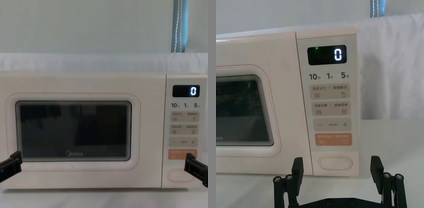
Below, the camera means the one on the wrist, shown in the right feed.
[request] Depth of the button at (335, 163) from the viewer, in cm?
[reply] 28.8 centimetres.
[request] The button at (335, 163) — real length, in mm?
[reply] 57 millimetres.
